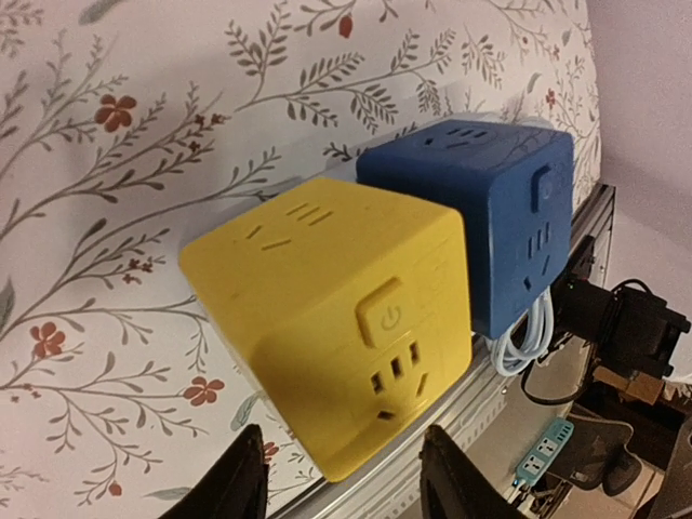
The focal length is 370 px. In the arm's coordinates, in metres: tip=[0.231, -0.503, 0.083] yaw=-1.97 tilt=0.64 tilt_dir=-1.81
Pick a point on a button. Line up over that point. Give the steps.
Button: pixel (385, 313)
Spot straight below the gripper: (343, 444)
Offset right in the image ≈ 0.006 m
Offset up in the image ≈ 0.044 m
Image right, in the arm's axes = (cos(yaw), sin(yaw)) = (cos(-1.97), sin(-1.97)) = (-0.389, -0.921)
Image up, in the arm's axes = (-sin(yaw), cos(yaw)) = (0.921, -0.389)
Move = offset right × image right + offset up × image up = 0.006 × (-0.389, -0.921) + 0.044 × (0.921, -0.389) = (0.038, -0.023) m
Goal = tip + move = (0.231, -0.503) + (0.038, -0.023) = (0.269, -0.526) m
Length of the move = √(0.038² + (-0.023)²) = 0.044 m
Lined up before the move (within 0.02 m)? 0.044 ≥ 0.02, so no
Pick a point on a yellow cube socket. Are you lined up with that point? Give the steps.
Yellow cube socket: pixel (335, 285)
Spot straight below the gripper: (343, 444)
Offset right in the image ≈ -0.005 m
Offset up in the image ≈ 0.051 m
Image right, in the arm's axes = (cos(yaw), sin(yaw)) = (cos(-1.97), sin(-1.97)) = (-0.389, -0.921)
Image up, in the arm's axes = (-sin(yaw), cos(yaw)) = (0.921, -0.389)
Move = offset right × image right + offset up × image up = -0.005 × (-0.389, -0.921) + 0.051 × (0.921, -0.389) = (0.049, -0.015) m
Goal = tip + move = (0.231, -0.503) + (0.049, -0.015) = (0.280, -0.518) m
Length of the move = √(0.049² + (-0.015)²) = 0.051 m
Lined up (within 0.02 m)? 0.051 ≥ 0.02, so no
